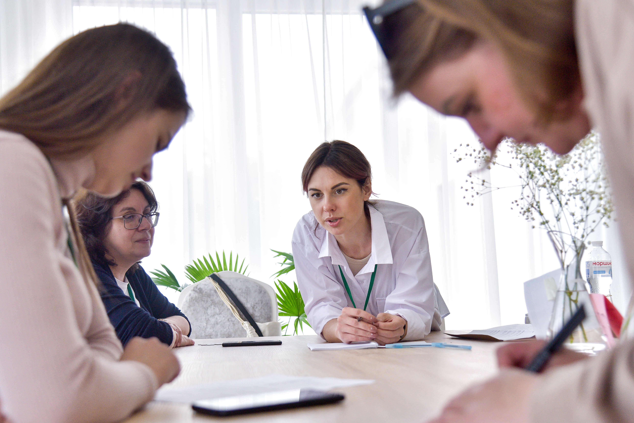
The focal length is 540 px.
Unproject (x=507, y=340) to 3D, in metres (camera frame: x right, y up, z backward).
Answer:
(0.59, -0.40, -1.65)

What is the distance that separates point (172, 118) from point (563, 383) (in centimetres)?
78

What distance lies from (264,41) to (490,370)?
3812mm

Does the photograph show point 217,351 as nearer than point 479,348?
No

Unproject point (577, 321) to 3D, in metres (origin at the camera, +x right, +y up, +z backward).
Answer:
(0.35, -0.15, -0.73)

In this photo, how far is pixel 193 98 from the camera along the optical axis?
14.1 ft

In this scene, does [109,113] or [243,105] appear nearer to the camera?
[109,113]

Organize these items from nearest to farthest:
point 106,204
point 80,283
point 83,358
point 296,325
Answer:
point 83,358 < point 80,283 < point 106,204 < point 296,325

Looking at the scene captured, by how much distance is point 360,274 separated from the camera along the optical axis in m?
2.42

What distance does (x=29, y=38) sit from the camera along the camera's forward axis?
4247 mm

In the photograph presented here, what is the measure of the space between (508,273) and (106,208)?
3.44 metres

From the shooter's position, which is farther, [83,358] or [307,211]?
[307,211]

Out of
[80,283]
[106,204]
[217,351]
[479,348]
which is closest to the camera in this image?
[80,283]

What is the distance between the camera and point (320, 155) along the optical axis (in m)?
2.51

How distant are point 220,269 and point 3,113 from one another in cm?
331

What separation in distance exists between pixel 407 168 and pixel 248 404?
3.85 metres

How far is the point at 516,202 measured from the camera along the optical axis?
1.59 m

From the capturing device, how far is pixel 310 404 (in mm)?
778

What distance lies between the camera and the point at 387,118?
4498 millimetres

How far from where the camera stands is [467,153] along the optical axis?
172 inches

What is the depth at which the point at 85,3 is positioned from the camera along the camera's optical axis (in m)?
4.30

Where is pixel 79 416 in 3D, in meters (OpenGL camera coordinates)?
(-0.29, -0.25, -0.67)

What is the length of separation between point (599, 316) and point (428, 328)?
0.99 m
